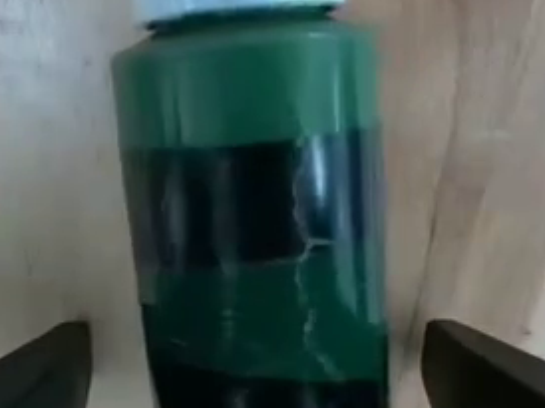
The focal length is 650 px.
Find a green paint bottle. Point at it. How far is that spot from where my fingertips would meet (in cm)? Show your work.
Where the fingertips would meet: at (273, 356), depth ≈ 10.9 cm
Green paint bottle: at (245, 84), depth ≈ 7.1 cm
Ahead = object depth - fingertip depth = 7.1 - 10.9 = -3.8 cm
Right of the fingertips ≈ -0.7 cm
Down from the fingertips ≈ -3.6 cm
Straight-line distance = √(ahead² + right² + down²) = √((-3.8)² + (-0.7)² + (-3.6)²) = 5.3 cm
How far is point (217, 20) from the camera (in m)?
0.07
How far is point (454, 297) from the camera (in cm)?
10.9
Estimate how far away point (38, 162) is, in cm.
9.8
